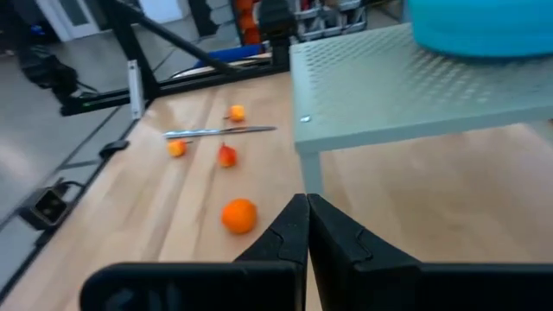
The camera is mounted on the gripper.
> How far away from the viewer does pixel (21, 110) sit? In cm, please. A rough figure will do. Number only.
380
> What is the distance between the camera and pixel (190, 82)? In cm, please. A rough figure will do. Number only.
75
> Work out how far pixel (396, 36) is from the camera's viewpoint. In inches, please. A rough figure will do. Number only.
13
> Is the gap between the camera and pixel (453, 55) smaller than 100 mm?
no
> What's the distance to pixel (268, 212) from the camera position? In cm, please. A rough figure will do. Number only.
35
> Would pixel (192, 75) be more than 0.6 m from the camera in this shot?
yes
